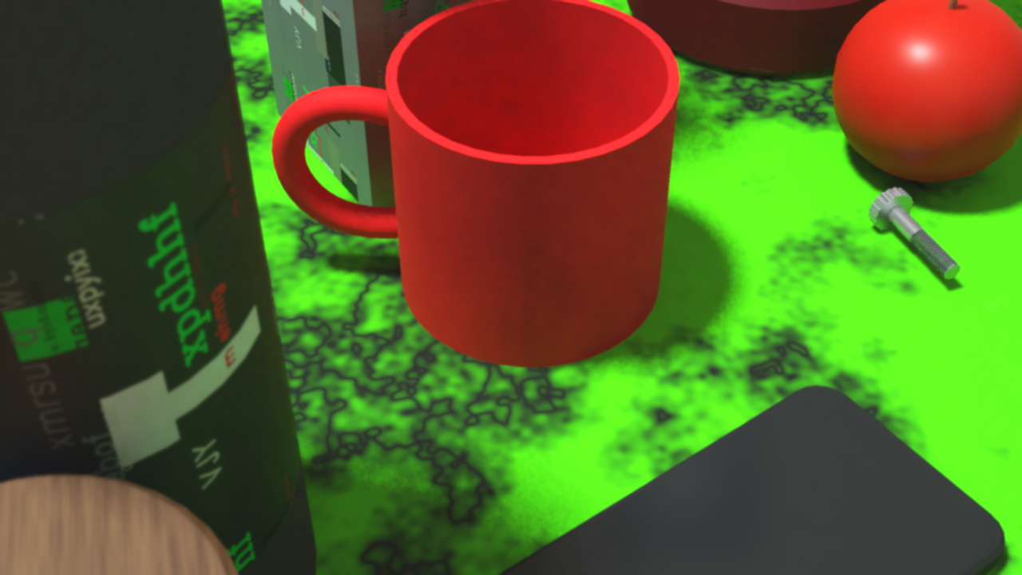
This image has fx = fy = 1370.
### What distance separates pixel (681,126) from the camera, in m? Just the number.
0.489

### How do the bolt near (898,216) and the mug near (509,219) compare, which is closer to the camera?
mug

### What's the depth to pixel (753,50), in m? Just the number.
0.501

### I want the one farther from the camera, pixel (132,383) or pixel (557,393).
pixel (557,393)

